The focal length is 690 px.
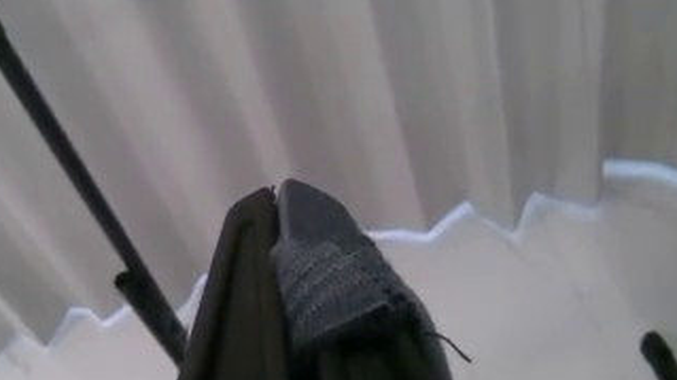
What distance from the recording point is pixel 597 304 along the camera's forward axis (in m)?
1.482

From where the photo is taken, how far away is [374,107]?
4.719 ft

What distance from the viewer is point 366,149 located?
4.999 ft

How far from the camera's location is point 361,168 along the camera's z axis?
156.8 cm

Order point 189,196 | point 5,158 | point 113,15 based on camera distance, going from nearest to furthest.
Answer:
point 113,15 < point 5,158 < point 189,196

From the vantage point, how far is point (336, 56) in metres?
1.358

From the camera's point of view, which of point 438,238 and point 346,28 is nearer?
point 346,28

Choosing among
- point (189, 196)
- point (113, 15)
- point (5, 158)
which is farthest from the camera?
point (189, 196)

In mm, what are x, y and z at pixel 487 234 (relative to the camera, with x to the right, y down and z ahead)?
(334, 107, 1660)

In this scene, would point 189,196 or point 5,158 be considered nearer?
point 5,158

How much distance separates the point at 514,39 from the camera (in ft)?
4.490

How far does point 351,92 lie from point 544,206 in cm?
56.2

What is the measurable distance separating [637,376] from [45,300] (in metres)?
1.345

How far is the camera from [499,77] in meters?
1.396

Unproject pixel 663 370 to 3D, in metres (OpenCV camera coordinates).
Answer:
(0.575, 0.329, 1.327)

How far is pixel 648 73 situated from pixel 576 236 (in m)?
0.365

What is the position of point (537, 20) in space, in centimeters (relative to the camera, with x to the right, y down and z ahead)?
(35.8, -30.9, 136.0)

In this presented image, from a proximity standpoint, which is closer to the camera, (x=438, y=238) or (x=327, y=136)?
(x=327, y=136)

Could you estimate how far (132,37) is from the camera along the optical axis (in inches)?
48.88

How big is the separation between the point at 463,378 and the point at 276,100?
2.195 ft

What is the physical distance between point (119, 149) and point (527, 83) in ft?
2.743

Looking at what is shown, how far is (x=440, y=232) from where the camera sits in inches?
66.20

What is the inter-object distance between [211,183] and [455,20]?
0.597 meters
